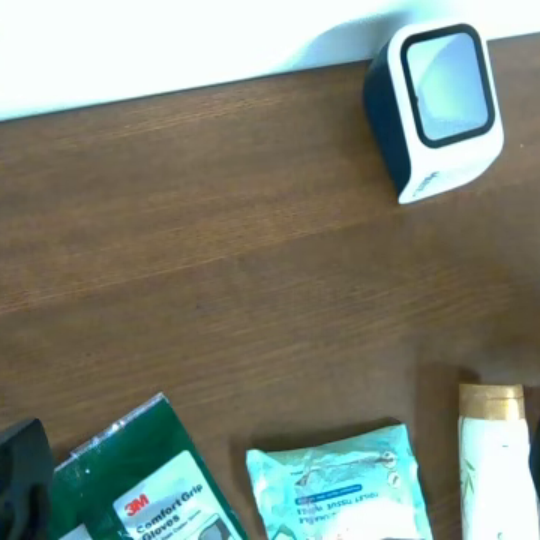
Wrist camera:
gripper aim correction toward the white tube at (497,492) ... Right: 5.9 in, down: 9.0 in
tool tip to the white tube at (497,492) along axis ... 6.9 in
